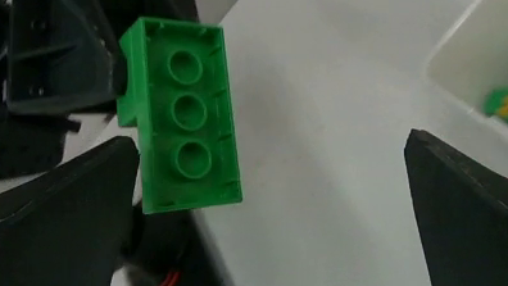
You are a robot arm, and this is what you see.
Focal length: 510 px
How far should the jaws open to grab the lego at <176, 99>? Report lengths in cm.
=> Something like 3.9cm.
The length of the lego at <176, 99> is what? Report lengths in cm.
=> Estimated 6.3cm.
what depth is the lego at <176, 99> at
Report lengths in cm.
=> The camera is 16.6cm from the lego at <176, 99>.
